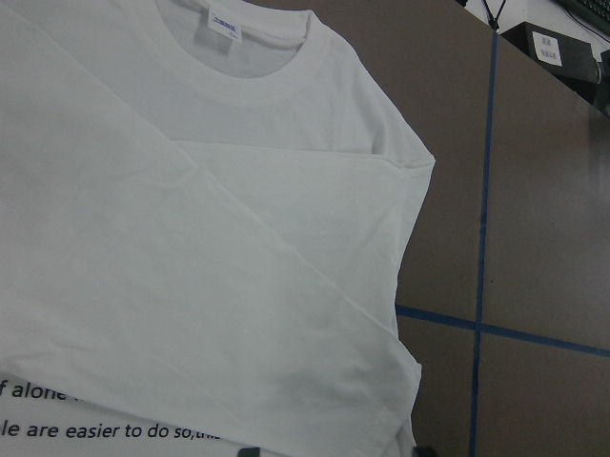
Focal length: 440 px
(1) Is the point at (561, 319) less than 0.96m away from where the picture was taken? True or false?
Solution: True
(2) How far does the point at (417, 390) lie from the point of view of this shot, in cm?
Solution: 45.2cm
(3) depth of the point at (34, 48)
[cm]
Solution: 30.0cm
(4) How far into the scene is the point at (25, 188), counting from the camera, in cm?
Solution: 28.7cm
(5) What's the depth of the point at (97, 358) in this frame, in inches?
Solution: 11.6in
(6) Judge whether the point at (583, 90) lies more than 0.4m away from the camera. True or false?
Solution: True
